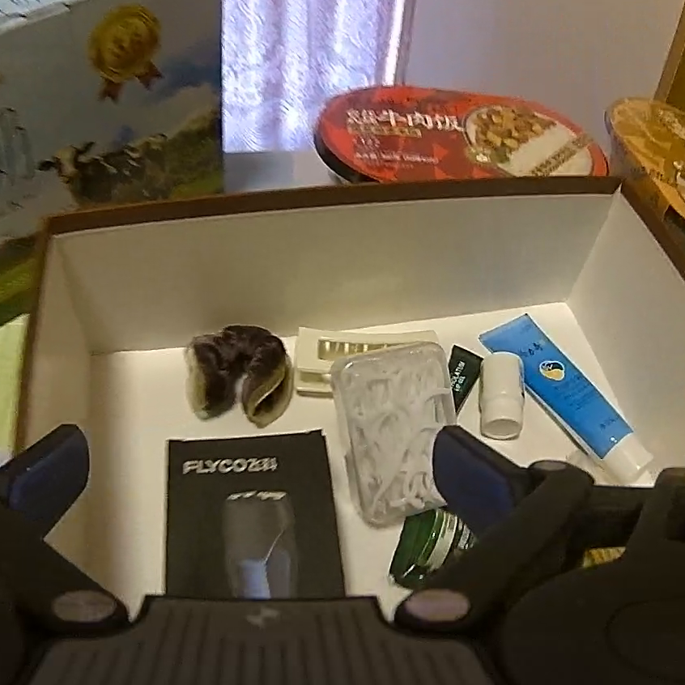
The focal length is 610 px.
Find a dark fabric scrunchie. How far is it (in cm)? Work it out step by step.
Location: (241, 368)
Edge pixels: (238, 325), (238, 407)
Apparent size = 407 - 325 = 82 px
Actual size ≈ 4.9 cm
Depth = focal length * actual size / apparent size = 610 * 4.9 / 82 = 36.5 cm
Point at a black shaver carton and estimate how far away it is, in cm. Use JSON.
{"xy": [253, 513], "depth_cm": 25.8}
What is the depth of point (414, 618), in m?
0.058
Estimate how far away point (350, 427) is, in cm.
28.9
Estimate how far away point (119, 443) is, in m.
0.329
